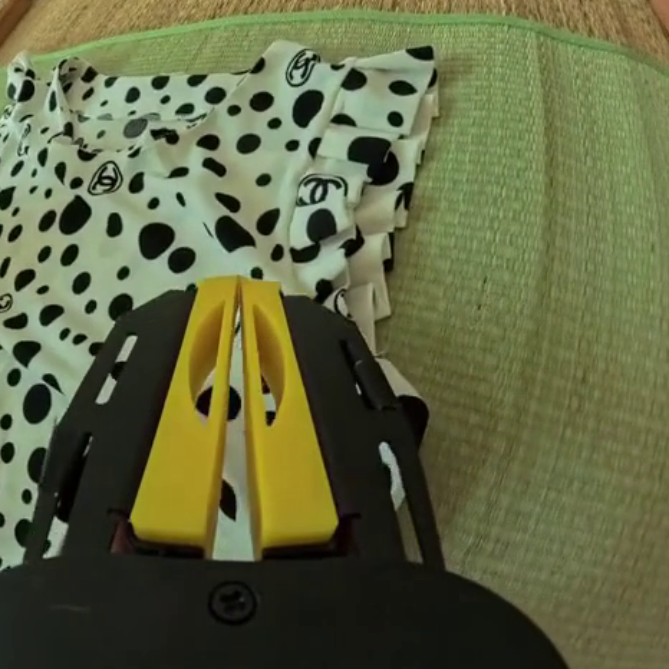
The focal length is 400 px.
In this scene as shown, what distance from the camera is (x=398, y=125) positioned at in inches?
11.79

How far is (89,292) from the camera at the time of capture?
314mm

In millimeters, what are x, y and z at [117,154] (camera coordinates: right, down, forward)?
(-222, -189, 349)

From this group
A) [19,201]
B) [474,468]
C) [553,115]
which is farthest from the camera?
[19,201]

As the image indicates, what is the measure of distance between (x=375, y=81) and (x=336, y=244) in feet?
0.506

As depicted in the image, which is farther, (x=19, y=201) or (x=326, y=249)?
(x=19, y=201)

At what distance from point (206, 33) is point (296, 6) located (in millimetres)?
120

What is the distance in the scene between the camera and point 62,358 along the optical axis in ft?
0.920

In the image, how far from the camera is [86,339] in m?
0.289

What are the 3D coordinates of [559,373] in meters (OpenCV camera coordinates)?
(0.145, 0.027, 0.245)

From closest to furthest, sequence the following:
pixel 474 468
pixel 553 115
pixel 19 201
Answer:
pixel 474 468, pixel 553 115, pixel 19 201

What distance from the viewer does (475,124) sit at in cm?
30.0

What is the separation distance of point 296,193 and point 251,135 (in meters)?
0.088

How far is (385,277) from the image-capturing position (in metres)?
0.282

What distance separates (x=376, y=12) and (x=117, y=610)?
1.662ft

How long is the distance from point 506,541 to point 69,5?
3.516 feet

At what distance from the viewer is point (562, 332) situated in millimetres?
251

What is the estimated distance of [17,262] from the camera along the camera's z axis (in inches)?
13.35

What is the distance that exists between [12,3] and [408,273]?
111.4 cm

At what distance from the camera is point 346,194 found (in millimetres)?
281

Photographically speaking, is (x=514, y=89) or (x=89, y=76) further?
(x=89, y=76)

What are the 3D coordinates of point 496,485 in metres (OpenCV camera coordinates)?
(0.101, 0.091, 0.233)
